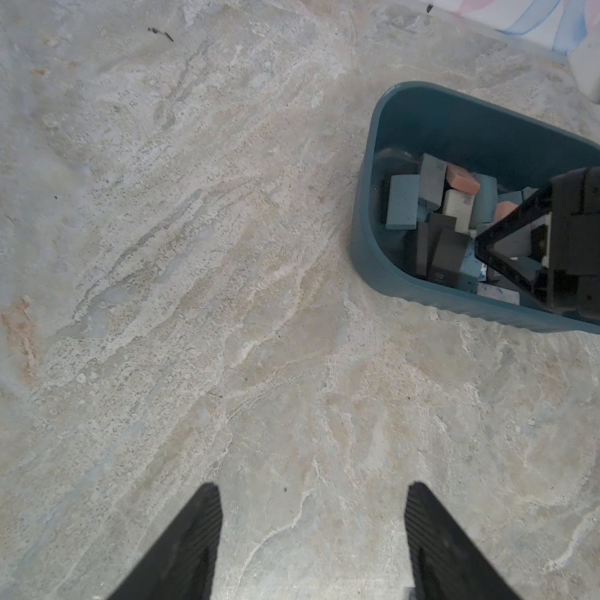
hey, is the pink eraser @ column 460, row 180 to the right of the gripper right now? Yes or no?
Yes.

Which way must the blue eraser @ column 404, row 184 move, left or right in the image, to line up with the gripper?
left

